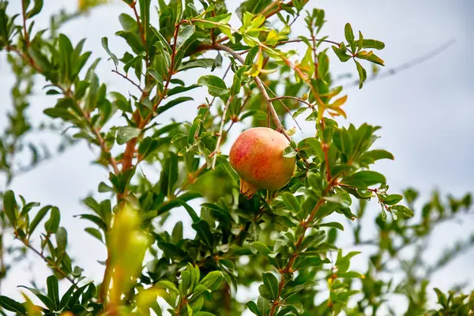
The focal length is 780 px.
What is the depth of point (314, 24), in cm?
101.2
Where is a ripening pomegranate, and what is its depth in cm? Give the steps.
Location: (261, 160)
Endpoints: (254, 127), (267, 189)
Span in pixels = √((267 − 254)² + (189 − 127)²) = 63 px
Physical span ≈ 8.5 cm
Distance from the camera = focal length × physical span ÷ span in pixels = 780 × 8.5 ÷ 63 = 105.2 cm
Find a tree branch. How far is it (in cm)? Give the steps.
Location: (260, 88)
Endpoints: (224, 45), (291, 139)
Span in pixels = √((291 − 224)² + (139 − 45)²) = 115 px
Physical span ≈ 15.7 cm
Distance from the camera = focal length × physical span ÷ span in pixels = 780 × 15.7 ÷ 115 = 106.5 cm
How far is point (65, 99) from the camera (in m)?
1.311
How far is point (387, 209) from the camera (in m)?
1.052
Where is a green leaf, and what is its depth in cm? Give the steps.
Location: (370, 177)
Endpoints: (352, 174), (385, 180)
Span in pixels = √((385 − 352)² + (180 − 174)²) = 34 px
Physical span ≈ 4.2 cm
Distance from the camera = focal length × physical span ÷ span in pixels = 780 × 4.2 ÷ 34 = 96.4 cm
